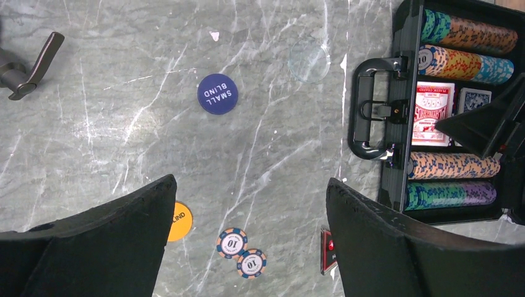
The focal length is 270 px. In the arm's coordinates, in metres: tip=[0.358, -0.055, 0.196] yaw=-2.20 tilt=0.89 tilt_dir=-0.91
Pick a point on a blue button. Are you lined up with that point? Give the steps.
Blue button: pixel (217, 93)
Going straight down, the gripper lands at: (208, 158)
Error right in the image ≈ 0.009 m
Error up in the image ≈ 0.077 m
Image right, in the arm's axes = (cos(yaw), sin(yaw)) = (cos(-2.20), sin(-2.20)) = (-0.589, -0.808)
Image up, in the arm's axes = (-sin(yaw), cos(yaw)) = (0.808, -0.589)
Move = error right × image right + error up × image up = 0.009 × (-0.589, -0.808) + 0.077 × (0.808, -0.589) = (0.057, -0.053) m
Target = tip + move = (0.358, -0.055) + (0.057, -0.053) = (0.415, -0.108) m
Length of the move = √(0.057² + (-0.053)²) = 0.078 m
Lined up (within 0.02 m)? 0.078 ≥ 0.02, so no
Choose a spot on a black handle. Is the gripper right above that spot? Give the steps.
Black handle: pixel (379, 64)
Going straight down, the gripper lands at: (208, 158)
Error right in the image ≈ 0.218 m
Error up in the image ≈ 0.123 m
Image right, in the arm's axes = (cos(yaw), sin(yaw)) = (cos(-2.20), sin(-2.20)) = (-0.589, -0.808)
Image up, in the arm's axes = (-sin(yaw), cos(yaw)) = (0.808, -0.589)
Move = error right × image right + error up × image up = 0.218 × (-0.589, -0.808) + 0.123 × (0.808, -0.589) = (-0.029, -0.249) m
Target = tip + move = (0.358, -0.055) + (-0.029, -0.249) = (0.329, -0.304) m
Length of the move = √((-0.029)² + (-0.249)²) = 0.251 m
Lined up (within 0.02 m)? 0.251 ≥ 0.02, so no
